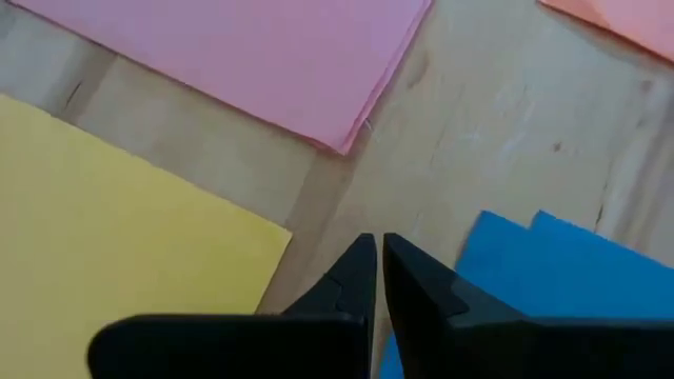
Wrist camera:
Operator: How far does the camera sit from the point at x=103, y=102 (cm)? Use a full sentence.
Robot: The point at x=103, y=102 is at a depth of 13.8 cm.
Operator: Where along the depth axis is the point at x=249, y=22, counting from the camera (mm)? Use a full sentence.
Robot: From where the picture was taken, the point at x=249, y=22 is about 138 mm away.
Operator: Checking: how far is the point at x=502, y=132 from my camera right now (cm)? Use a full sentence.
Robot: The depth of the point at x=502, y=132 is 12.5 cm.
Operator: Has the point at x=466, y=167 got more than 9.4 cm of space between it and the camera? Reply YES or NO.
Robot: YES.
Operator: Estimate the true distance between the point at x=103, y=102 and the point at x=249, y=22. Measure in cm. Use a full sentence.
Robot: The actual distance between the point at x=103, y=102 and the point at x=249, y=22 is close to 6.8 cm.
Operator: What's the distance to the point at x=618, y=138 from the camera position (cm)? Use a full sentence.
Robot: The point at x=618, y=138 has a depth from the camera of 12.2 cm.
